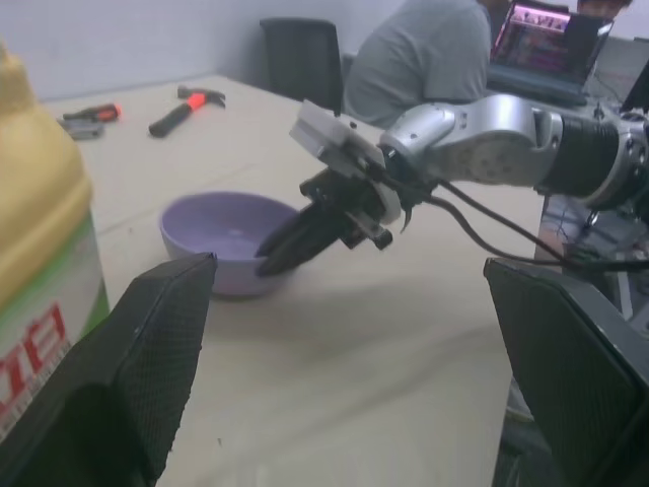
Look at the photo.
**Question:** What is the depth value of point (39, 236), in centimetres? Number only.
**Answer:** 12.4

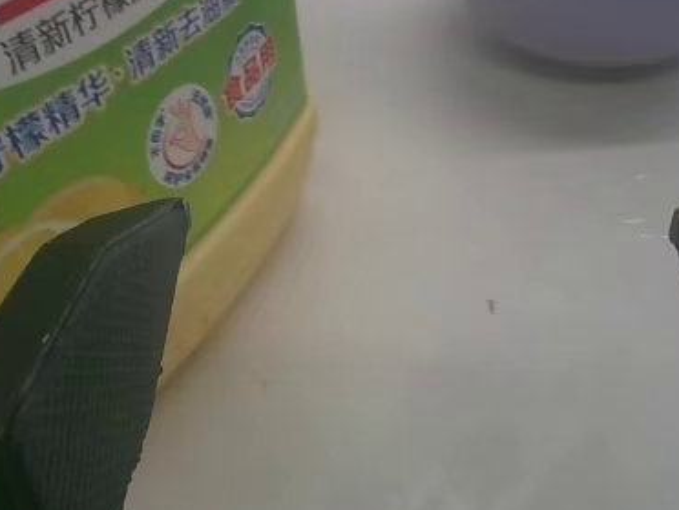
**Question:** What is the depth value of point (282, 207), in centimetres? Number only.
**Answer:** 21.2

